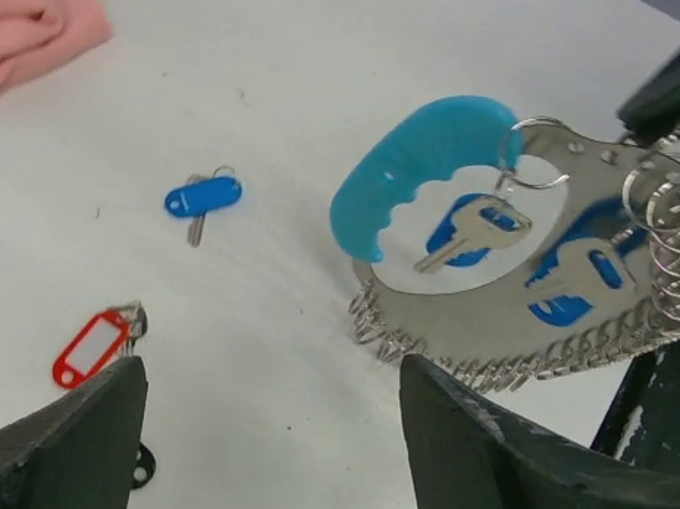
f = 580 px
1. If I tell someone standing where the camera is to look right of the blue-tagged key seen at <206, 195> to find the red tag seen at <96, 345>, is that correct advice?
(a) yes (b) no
b
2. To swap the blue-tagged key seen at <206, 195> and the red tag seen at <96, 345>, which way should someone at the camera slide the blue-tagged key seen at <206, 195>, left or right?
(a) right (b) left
b
